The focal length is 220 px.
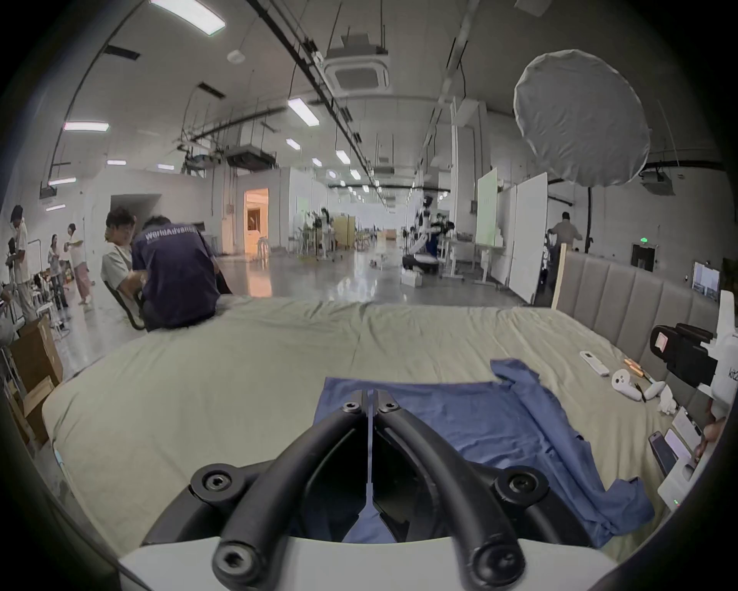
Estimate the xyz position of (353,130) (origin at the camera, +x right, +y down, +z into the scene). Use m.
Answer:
(-0.515, -5.358, 5.756)

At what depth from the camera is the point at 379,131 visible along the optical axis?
18.758ft

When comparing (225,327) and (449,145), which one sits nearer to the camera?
(225,327)

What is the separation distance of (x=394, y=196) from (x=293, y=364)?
6940 mm

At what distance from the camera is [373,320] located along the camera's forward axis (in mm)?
834

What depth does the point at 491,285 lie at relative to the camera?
351.2 cm

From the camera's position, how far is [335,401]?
409 mm

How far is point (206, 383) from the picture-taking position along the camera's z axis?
411 mm

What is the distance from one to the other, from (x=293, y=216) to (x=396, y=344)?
6713 mm

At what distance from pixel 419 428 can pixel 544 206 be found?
3.05 metres

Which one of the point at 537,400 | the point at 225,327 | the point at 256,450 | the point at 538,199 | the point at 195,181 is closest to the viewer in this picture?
the point at 256,450

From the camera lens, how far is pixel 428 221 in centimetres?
381.2

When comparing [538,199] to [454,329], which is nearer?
[454,329]

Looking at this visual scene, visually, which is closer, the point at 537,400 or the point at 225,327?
the point at 537,400

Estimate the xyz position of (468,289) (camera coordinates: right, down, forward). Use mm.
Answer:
(1542, -104, 3180)

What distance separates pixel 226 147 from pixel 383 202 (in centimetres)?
537.3

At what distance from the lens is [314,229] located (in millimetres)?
5894

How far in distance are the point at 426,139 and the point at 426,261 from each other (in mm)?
4618

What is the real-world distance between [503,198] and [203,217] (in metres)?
8.18

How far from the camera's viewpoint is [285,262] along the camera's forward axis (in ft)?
16.84

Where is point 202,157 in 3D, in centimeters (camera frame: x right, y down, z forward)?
(-501.5, -417.5, 441.2)

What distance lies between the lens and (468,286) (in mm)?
3379

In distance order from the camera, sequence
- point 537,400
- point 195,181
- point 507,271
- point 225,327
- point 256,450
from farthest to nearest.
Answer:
point 195,181
point 507,271
point 225,327
point 537,400
point 256,450
